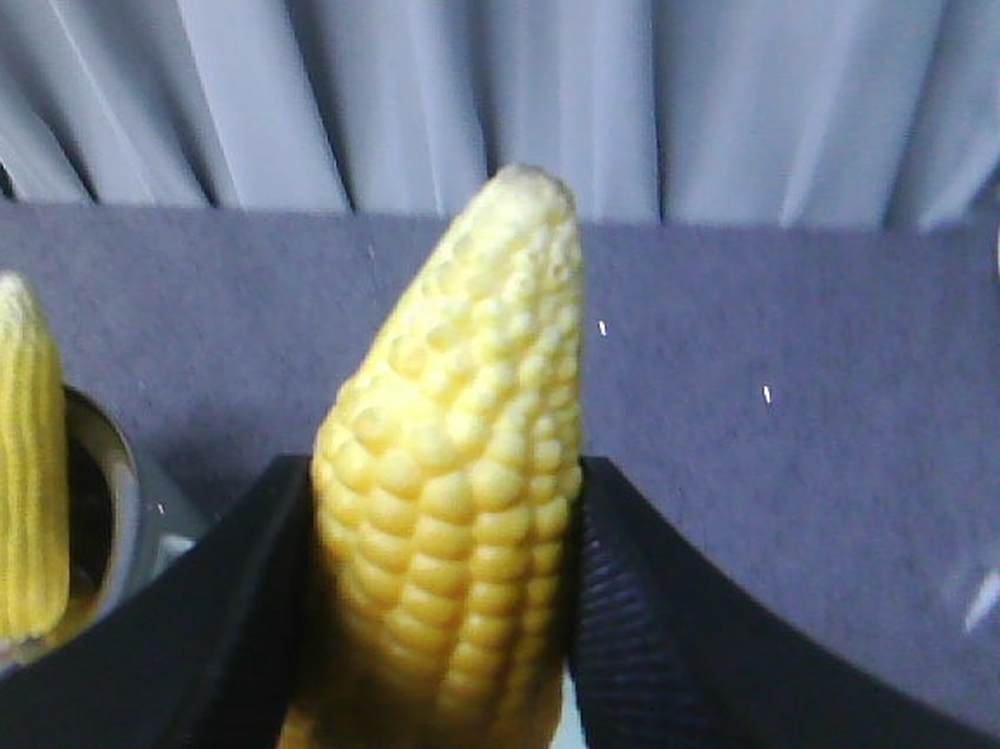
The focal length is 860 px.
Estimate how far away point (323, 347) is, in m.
0.637
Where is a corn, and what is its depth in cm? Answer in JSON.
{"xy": [442, 472], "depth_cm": 10.0}
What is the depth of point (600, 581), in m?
0.098
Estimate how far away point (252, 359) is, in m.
0.638
